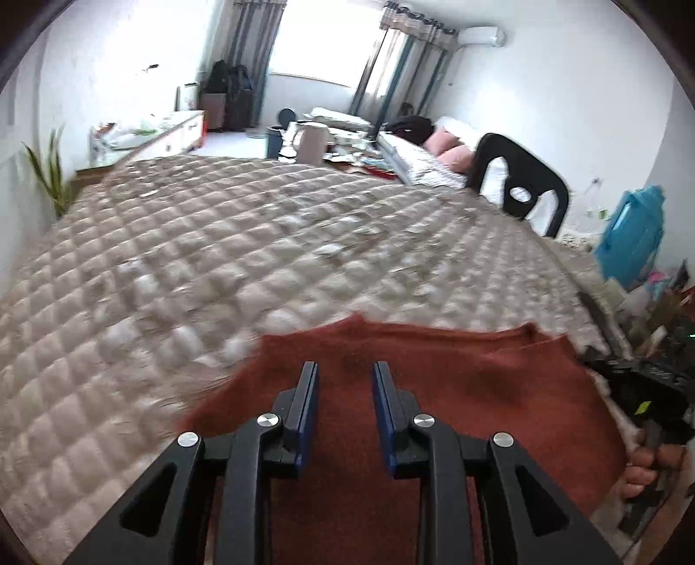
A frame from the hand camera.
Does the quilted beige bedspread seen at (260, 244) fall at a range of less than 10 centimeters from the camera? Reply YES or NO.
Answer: NO
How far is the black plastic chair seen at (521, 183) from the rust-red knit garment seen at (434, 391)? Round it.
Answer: 64 centimeters
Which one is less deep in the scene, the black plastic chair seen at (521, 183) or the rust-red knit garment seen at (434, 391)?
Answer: the rust-red knit garment
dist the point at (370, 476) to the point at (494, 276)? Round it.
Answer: 28 centimeters
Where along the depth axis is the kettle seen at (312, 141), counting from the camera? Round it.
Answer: 108 centimeters
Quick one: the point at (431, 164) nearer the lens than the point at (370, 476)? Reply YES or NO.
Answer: NO
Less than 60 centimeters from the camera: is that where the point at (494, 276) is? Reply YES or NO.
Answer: YES
